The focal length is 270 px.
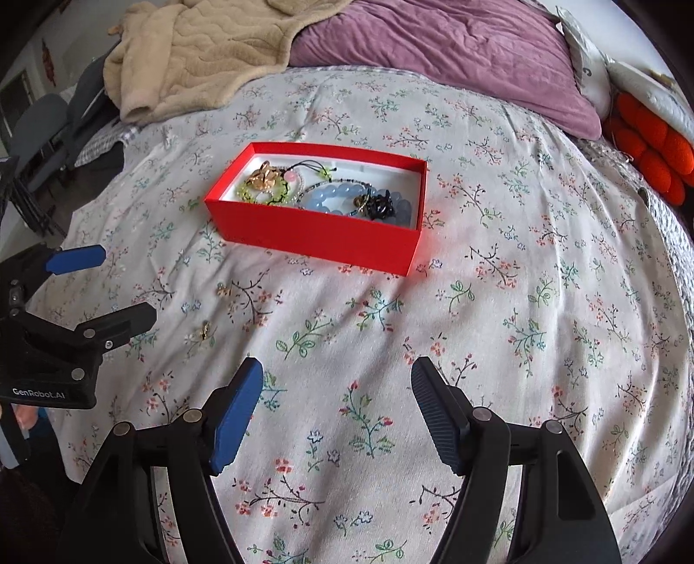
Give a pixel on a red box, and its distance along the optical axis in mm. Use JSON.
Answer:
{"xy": [312, 235], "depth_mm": 207}

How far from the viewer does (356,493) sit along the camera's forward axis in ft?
0.431

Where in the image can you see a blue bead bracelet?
(333, 195)

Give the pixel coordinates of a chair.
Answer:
(39, 130)

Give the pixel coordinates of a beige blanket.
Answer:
(204, 56)

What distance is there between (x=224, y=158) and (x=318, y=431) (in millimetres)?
351

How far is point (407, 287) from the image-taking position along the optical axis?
0.689 feet

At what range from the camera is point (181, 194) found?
0.932ft

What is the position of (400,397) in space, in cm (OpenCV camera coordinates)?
(4.0, 6.9, 16.5)

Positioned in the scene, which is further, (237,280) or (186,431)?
(237,280)

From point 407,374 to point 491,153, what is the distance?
0.320 meters

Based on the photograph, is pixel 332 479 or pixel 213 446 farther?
pixel 332 479

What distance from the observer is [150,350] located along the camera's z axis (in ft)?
0.611

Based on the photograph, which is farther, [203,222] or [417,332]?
[203,222]

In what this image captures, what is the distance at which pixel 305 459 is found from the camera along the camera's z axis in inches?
5.88

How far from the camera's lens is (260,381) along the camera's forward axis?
10.8 centimetres

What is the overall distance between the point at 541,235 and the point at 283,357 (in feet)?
0.946

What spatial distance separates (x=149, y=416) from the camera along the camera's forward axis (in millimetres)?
157

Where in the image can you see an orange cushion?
[650, 152]

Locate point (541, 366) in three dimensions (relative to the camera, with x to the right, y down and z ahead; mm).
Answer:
(164, 59, 164)

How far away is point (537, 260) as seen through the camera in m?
0.212

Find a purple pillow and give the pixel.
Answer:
[438,56]

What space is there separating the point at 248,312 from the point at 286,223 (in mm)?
77
